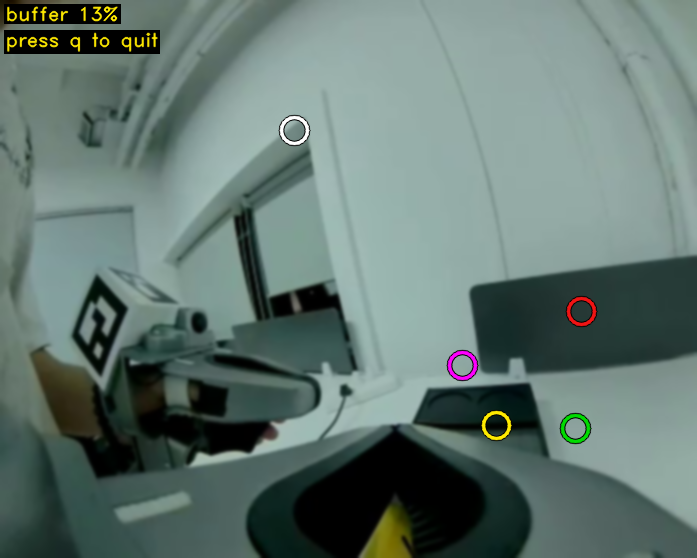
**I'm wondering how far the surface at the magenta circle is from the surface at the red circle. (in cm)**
I'd say 38.1 cm.

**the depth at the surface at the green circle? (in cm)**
I'd estimate 22.5 cm.

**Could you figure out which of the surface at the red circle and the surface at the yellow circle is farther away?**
The surface at the red circle sits farther back.

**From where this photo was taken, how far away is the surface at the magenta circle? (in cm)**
The depth is 62.9 cm.

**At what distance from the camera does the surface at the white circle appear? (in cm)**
That's 95.2 cm.

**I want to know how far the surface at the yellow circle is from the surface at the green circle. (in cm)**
Around 16.5 cm, point to point.

